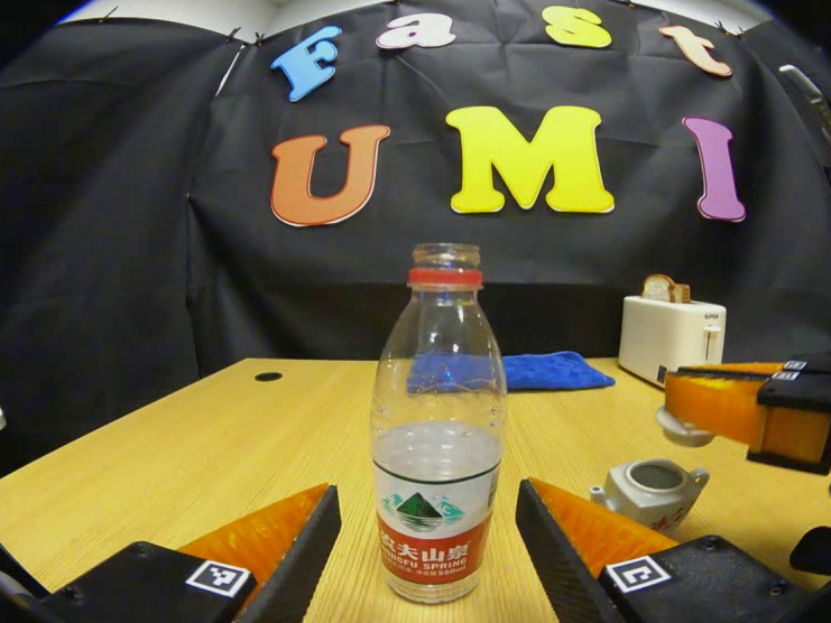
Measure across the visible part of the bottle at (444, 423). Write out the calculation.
Physical size ≈ 5.4 cm
Edges: (370, 417), (502, 428)
Apparent size = √((502 - 370)² + (428 - 417)²) = 132 px
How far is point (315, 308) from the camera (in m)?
0.71
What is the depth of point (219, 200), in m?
0.69
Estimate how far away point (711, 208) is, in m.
0.55
